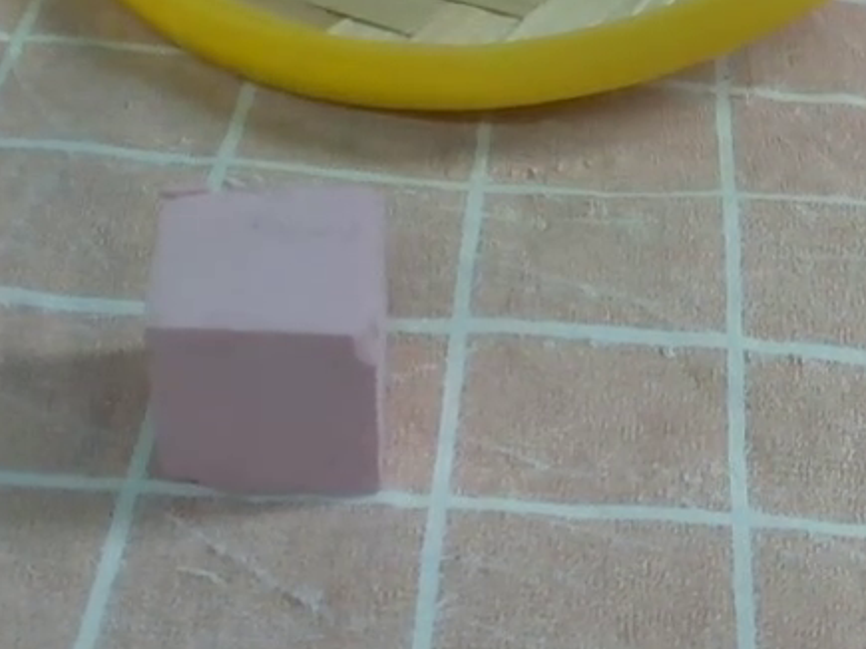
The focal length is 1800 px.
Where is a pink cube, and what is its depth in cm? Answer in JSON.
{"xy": [271, 283], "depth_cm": 26.5}
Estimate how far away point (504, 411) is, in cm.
29.8
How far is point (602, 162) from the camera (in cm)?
35.0
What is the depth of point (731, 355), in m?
0.311
